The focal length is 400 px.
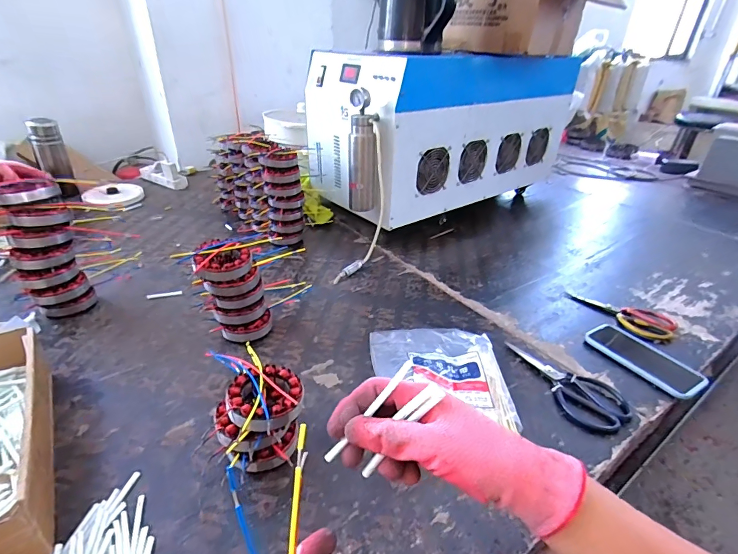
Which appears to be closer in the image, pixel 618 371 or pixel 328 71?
pixel 618 371

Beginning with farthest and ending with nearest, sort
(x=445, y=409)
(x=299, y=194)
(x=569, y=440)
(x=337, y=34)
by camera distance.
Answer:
(x=337, y=34) → (x=299, y=194) → (x=569, y=440) → (x=445, y=409)

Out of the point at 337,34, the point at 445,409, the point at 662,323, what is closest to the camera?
the point at 445,409

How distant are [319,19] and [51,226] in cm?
132.2

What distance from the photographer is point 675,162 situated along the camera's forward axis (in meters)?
1.650

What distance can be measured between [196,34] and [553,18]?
3.502 feet

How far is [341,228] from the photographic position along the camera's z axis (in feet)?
3.549

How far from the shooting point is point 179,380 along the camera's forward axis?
60.0 cm

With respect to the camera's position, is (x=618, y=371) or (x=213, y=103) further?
(x=213, y=103)

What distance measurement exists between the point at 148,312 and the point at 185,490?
0.392 metres

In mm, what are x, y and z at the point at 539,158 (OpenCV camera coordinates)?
(555, -383, 1298)

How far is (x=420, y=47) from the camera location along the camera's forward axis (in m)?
0.867

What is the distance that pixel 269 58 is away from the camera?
1489 millimetres

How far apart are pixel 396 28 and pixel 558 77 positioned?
0.489m

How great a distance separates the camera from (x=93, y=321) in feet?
2.330

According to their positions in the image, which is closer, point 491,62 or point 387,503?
point 387,503

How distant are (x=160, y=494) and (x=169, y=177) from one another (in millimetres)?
1059

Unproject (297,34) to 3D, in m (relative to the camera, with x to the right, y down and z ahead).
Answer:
(-0.268, -0.907, 1.497)

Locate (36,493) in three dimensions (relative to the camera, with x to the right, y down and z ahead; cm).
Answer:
(-31.5, 20.5, 37.8)

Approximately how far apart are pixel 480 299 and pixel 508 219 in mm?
526

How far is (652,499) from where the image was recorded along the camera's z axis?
105.0cm

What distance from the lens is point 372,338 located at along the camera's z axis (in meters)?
0.697

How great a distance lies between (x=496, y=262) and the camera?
964mm
